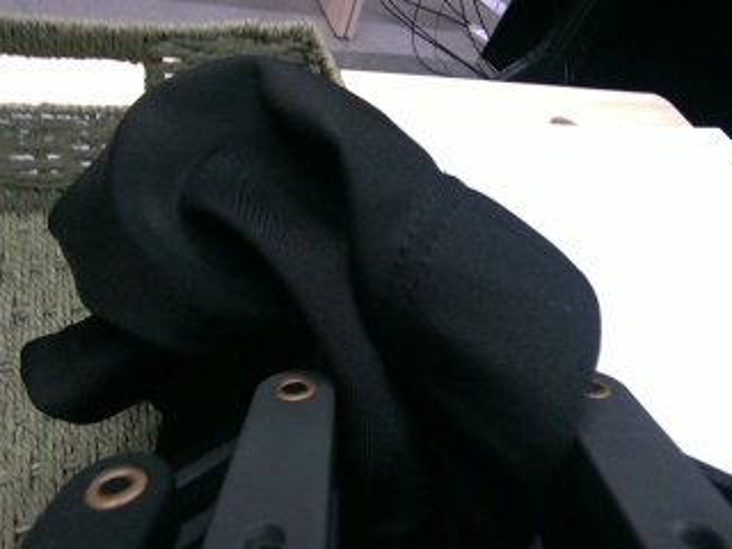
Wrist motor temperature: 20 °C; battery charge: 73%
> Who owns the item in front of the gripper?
Can't tell from the photo
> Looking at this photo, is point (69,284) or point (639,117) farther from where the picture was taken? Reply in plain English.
Probably point (639,117).
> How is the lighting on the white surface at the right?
Very bright and overexposed
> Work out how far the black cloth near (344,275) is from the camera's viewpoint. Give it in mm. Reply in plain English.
82 mm.
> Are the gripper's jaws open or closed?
Open
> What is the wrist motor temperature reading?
The wrist motor temperature reads 20 °C.
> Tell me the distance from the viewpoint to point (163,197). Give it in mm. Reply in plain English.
Point (163,197) sits about 90 mm away.
